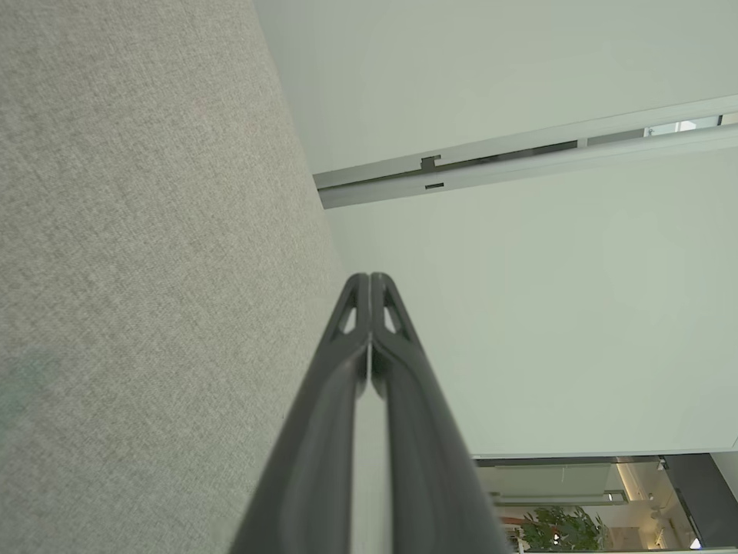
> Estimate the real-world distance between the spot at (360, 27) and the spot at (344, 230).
36.1 cm
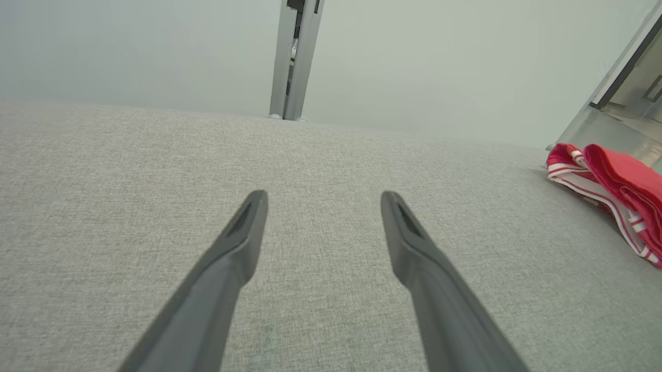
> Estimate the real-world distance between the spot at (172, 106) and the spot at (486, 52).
76.1 cm
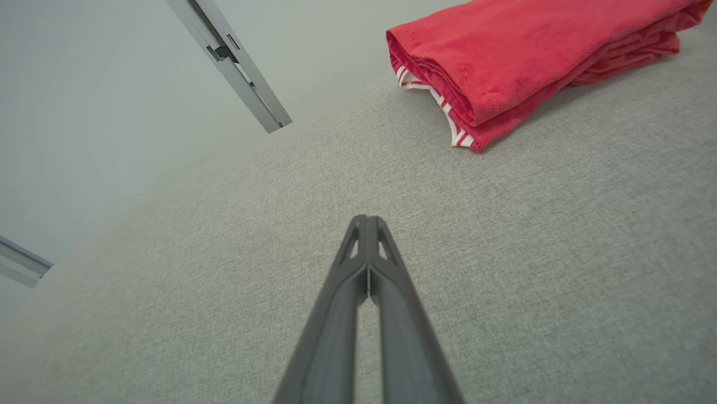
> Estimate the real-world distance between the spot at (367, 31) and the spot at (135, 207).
60.8 cm
